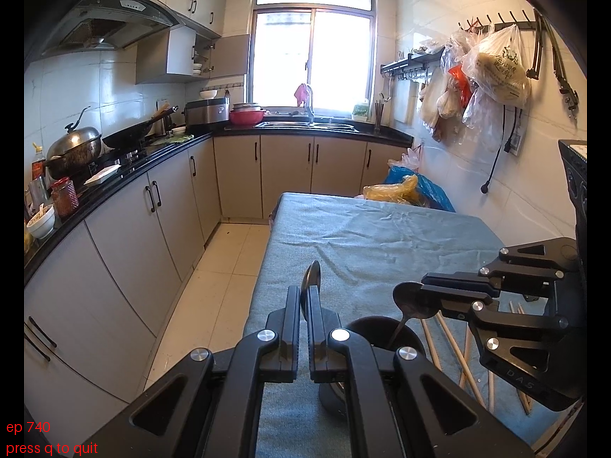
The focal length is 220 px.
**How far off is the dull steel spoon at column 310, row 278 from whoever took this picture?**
About 12.6 cm

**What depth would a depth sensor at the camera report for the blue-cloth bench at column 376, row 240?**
About 43.8 cm

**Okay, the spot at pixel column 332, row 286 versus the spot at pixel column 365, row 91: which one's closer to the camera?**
The spot at pixel column 332, row 286

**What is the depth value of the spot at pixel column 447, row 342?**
About 23.7 cm

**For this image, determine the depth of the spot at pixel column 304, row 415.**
About 16.6 cm

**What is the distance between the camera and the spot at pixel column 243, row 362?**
About 6.3 cm

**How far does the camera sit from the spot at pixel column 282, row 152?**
About 140.0 cm

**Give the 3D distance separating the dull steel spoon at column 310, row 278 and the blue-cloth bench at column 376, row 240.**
About 34.6 cm

